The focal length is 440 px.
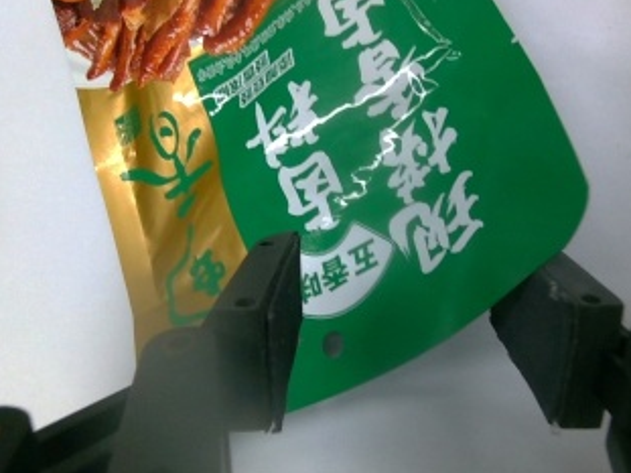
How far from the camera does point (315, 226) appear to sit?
0.13m

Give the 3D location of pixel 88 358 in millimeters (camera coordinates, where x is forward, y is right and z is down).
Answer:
(184, -89, 48)

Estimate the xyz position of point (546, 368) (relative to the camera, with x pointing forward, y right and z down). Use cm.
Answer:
(7.5, 4.1, 2.4)

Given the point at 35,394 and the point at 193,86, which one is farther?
the point at 35,394

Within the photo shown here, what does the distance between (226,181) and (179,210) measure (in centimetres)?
2.4

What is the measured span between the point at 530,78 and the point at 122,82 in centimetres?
15.1

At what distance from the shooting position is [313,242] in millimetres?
127

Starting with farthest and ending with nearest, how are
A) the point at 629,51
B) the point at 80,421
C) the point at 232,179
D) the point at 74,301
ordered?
the point at 74,301 > the point at 232,179 > the point at 629,51 > the point at 80,421

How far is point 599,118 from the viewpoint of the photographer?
115 mm

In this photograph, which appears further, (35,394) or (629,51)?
(35,394)

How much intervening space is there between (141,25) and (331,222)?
4.57 inches

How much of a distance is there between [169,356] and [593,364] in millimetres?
68

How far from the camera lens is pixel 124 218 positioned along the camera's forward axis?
0.17 m

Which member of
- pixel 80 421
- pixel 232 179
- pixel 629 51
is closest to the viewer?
pixel 80 421

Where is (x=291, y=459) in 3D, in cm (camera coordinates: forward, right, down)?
(14.3, -0.8, 7.2)

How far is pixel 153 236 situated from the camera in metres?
0.17

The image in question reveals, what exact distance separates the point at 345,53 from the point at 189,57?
0.07 metres

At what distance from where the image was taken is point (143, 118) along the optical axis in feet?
0.57

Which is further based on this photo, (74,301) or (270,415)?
(74,301)

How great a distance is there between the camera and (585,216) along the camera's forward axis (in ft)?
0.38

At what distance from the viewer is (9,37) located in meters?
0.23

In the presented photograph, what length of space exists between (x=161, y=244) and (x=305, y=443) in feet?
0.28

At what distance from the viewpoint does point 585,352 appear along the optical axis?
0.222ft
